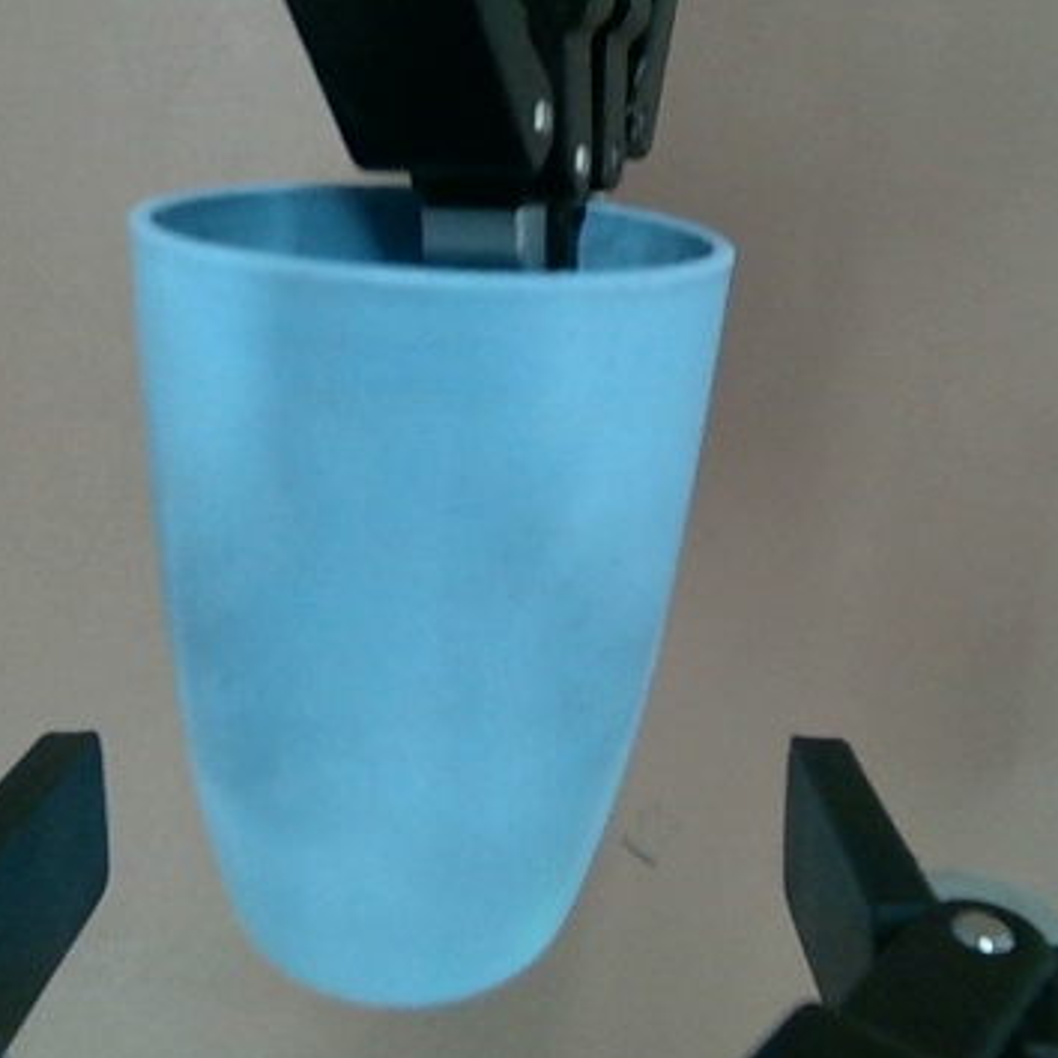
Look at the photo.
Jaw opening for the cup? About 8.2 cm
